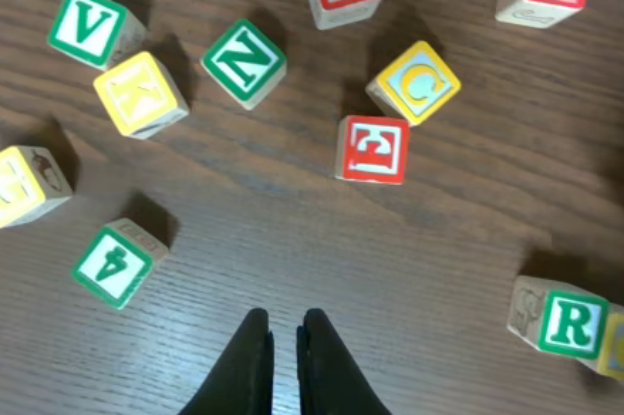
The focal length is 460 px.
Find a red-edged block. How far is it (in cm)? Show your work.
Position in the image: (371, 157)
Endpoints: (339, 146), (407, 152)
Span in pixels = sqrt((407 - 339)^2 + (152 - 146)^2) = 68 px
Real span ≈ 3.1 cm
Depth = focal length * real span / span in pixels = 460 * 3.1 / 68 = 21.0 cm
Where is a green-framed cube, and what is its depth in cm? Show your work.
Position in the image: (97, 34)
Endpoints: (84, 63), (111, 0)
Span in pixels = sqrt((111 - 84)^2 + (63 - 0)^2) = 69 px
Real span ≈ 3.2 cm
Depth = focal length * real span / span in pixels = 460 * 3.2 / 69 = 21.3 cm
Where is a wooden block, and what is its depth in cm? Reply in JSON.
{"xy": [17, 186], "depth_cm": 21.4}
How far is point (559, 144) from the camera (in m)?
0.24
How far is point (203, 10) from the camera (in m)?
0.24
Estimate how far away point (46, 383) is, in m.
0.25
